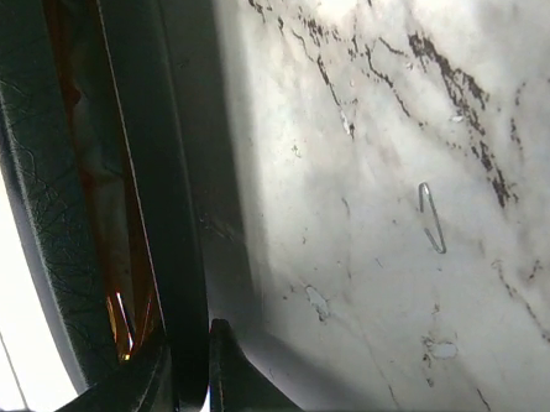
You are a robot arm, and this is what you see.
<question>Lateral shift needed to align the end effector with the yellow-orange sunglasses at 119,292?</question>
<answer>Approximately 24 millimeters to the left.</answer>
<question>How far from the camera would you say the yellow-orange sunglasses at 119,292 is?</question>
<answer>About 149 millimeters.</answer>
